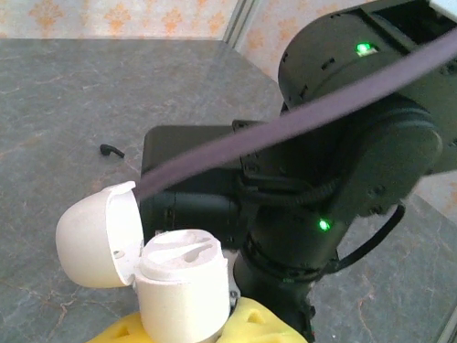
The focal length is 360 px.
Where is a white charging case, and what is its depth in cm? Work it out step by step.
Position in the image: (170, 295)
Opposite edges: (84, 198), (217, 334)
Apparent size = sqrt((217 - 84)^2 + (334 - 198)^2) = 190 px
Actual size ≈ 4.0 cm
Depth = focal length * actual size / apparent size = 360 * 4.0 / 190 = 7.6 cm
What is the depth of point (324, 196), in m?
0.162
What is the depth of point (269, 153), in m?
0.184
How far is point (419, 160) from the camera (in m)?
0.137
